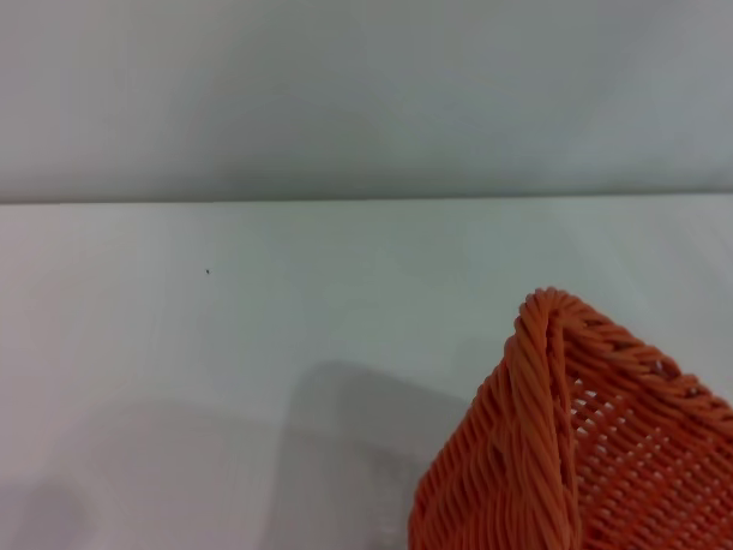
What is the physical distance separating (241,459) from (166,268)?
112 mm

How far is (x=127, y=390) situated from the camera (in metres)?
0.33

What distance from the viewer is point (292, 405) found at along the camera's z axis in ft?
1.16

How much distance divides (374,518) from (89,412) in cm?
13.4

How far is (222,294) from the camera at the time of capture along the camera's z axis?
15.03 inches

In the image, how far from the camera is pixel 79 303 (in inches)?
14.03

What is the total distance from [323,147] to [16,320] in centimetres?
19.7

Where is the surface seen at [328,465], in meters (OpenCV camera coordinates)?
(-0.018, 0.088, 0.337)

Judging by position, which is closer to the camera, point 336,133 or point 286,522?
point 286,522

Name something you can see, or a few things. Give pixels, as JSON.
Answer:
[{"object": "basket", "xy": [583, 460]}]

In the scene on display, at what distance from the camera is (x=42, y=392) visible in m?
0.32

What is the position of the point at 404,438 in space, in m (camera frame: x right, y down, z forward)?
(0.018, 0.079, 0.350)

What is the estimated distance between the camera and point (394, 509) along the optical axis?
12.89 inches

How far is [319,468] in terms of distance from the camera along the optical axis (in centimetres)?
33.5

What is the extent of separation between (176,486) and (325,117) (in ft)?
0.72

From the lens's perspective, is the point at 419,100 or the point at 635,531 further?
the point at 419,100

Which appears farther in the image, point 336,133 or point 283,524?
point 336,133

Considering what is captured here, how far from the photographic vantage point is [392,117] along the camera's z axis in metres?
0.44
